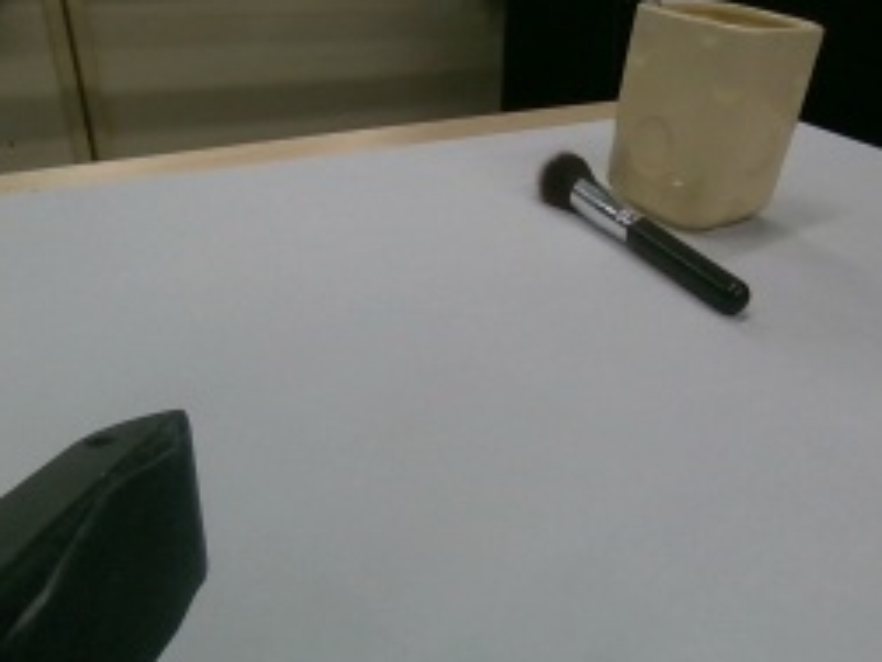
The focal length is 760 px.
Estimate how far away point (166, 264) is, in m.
0.345
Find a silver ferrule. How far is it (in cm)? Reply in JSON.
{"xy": [600, 208], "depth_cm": 41.7}
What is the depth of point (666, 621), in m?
0.206
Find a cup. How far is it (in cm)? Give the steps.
Location: (719, 64)
Opposite edges: (622, 98), (790, 132)
Size in the image = sqrt((790 - 622)^2 + (132 - 98)^2) = 171 px
Actual size ≈ 9.4 cm
Depth = focal length * actual size / size in the image = 760 * 9.4 / 171 = 41.8 cm
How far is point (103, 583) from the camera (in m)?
0.070
